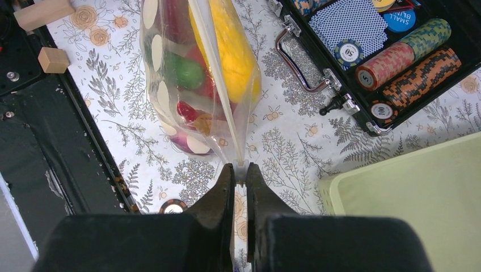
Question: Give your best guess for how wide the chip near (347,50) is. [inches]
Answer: 1.6

